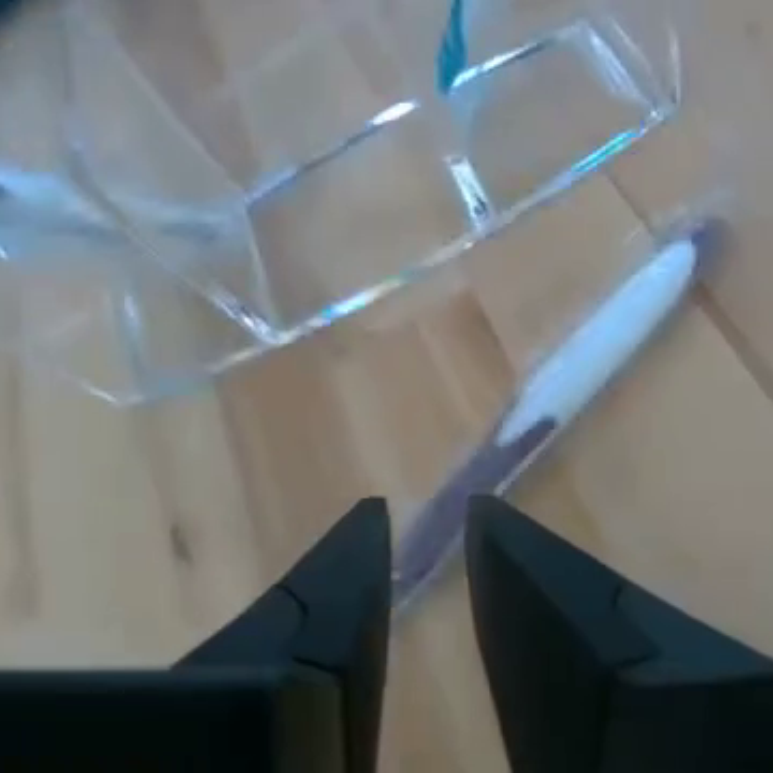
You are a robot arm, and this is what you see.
how should the end effector move to reach the toothbrush, relative to itself
(in cm) A rough figure will do. Use a full sentence.
Answer: The three-part move needed to put the fingertips on the toothbrush is 4 cm to the right, 1 cm up and 5 cm forward.
